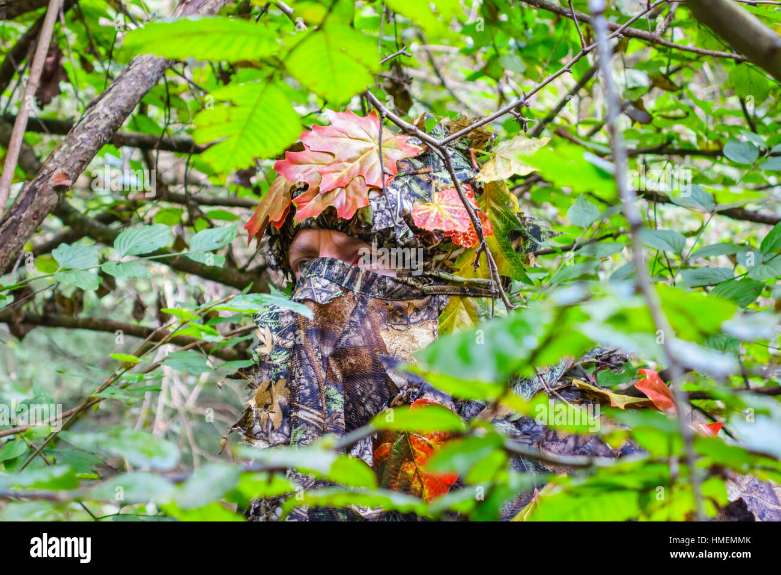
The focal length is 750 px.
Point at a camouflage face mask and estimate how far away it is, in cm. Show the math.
Pixel: (335, 354)
Opposite edges: (246, 440), (416, 278)
Size in the image = √((416 - 246)² + (440 - 278)²) = 235 px
Physical size ≈ 30.4 cm
Depth = focal length · physical size / size in the image = 750 · 30.4 / 235 = 97.0 cm
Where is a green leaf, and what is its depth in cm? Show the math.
Pixel: (203, 39)
Opposite edges: (124, 38), (276, 39)
Size in the image = √((276 - 124)² + (39 - 38)²) = 152 px
Physical size ≈ 10.7 cm
Depth = focal length · physical size / size in the image = 750 · 10.7 / 152 = 52.8 cm
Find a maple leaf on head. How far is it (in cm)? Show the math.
Pixel: (357, 148)
Opposite edges: (301, 139), (422, 150)
Size in the image = √((422 - 301)² + (150 - 139)²) = 121 px
Physical size ≈ 15.7 cm
Depth = focal length · physical size / size in the image = 750 · 15.7 / 121 = 97.3 cm
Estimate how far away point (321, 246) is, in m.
1.013
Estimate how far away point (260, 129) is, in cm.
56.6
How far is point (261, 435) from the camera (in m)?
0.941
